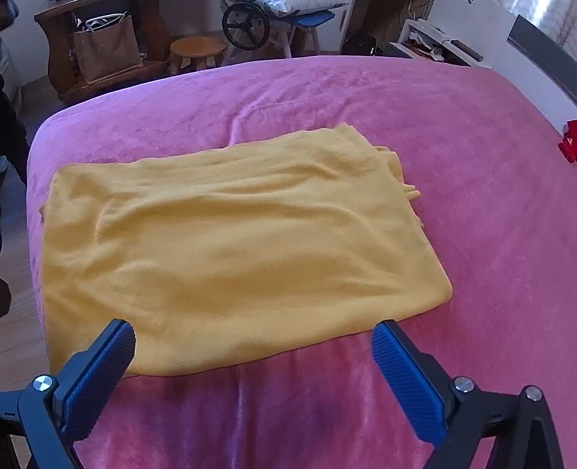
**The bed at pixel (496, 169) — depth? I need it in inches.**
18.5

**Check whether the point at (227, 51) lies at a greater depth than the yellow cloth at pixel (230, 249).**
Yes

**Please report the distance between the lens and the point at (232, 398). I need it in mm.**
206

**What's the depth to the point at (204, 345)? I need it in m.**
0.217

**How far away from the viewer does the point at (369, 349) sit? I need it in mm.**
249

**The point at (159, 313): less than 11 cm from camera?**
No

